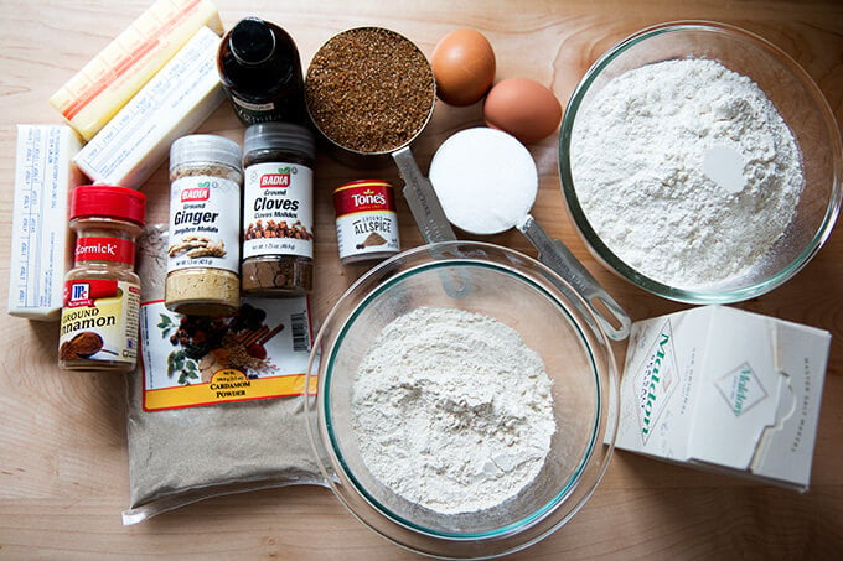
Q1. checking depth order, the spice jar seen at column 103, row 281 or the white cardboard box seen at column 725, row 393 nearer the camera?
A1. The white cardboard box is closer.

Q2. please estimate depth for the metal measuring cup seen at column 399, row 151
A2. The depth is 507 millimetres.

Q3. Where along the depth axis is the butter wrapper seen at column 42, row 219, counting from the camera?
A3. 510 millimetres or so.

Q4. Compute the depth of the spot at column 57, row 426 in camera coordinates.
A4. Roughly 527 millimetres.

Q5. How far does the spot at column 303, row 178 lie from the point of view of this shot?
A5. It's about 506 millimetres away.

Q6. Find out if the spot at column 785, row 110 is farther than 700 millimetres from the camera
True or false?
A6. false

